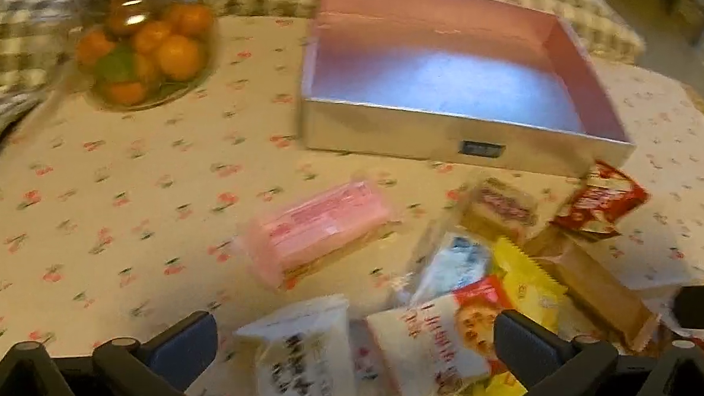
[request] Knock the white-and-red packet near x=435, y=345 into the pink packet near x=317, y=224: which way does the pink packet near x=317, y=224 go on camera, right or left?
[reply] left
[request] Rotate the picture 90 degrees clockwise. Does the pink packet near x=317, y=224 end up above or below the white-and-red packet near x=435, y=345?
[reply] above
